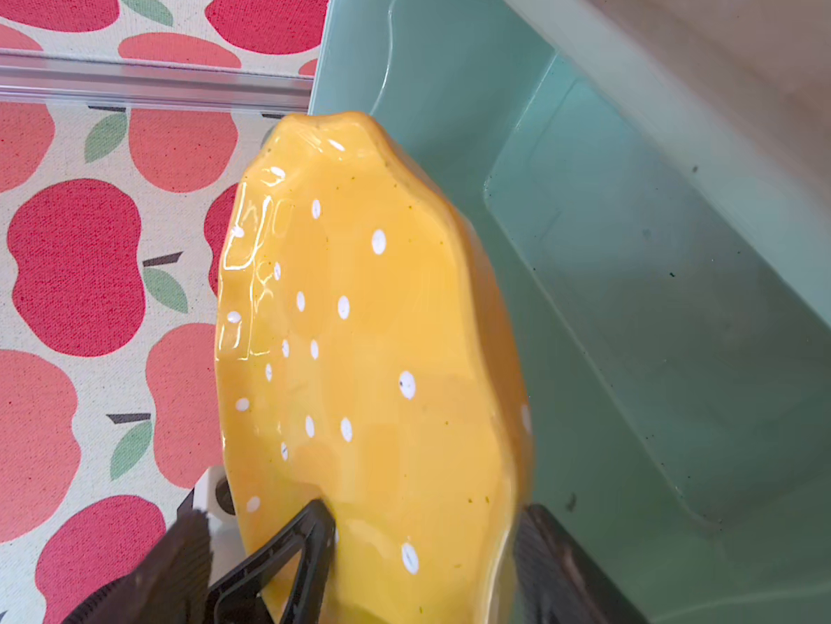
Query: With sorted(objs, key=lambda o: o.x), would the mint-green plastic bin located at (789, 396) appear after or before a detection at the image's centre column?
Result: After
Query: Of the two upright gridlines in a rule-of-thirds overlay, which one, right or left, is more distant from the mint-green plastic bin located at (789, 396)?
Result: Left
